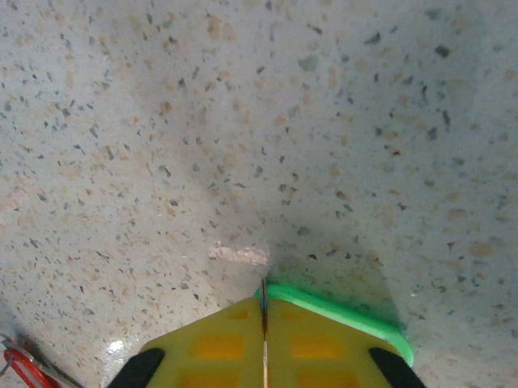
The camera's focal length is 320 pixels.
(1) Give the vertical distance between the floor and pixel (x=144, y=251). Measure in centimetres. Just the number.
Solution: 0.0
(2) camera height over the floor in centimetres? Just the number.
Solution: 7.9
